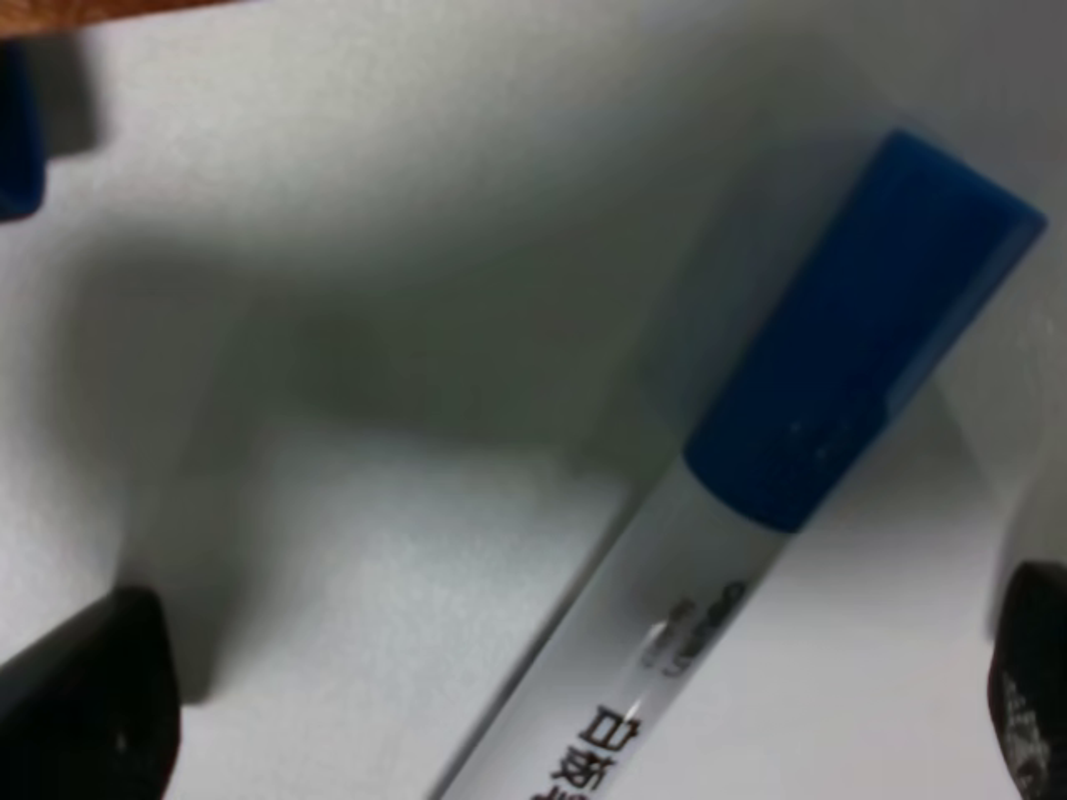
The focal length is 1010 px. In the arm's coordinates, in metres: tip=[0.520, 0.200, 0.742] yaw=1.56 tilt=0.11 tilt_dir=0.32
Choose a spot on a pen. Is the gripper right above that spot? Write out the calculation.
Pen: at (734, 552)
Where the gripper would land: (569, 653)
Error right in the picture: about 0.017 m
Error up in the picture: about 0.023 m
Picture right, in the arm's axes = (cos(yaw), sin(yaw)) = (cos(1.56), sin(1.56)) = (0.011, 1.000)
Picture up, in the arm's axes = (-sin(yaw), cos(yaw)) = (-1.000, 0.011)
Move = error right * picture right + error up * picture up = 0.017 * (0.011, 1.000) + 0.023 * (-1.000, 0.011) = (-0.023, 0.017) m
Target = tip + move = (0.520, 0.200) + (-0.023, 0.017) = (0.497, 0.217) m
Distance to move = sqrt((-0.023)^2 + 0.017^2) = 0.029 m
Lined up (within 0.02 m)? 0.029 >= 0.02, so no
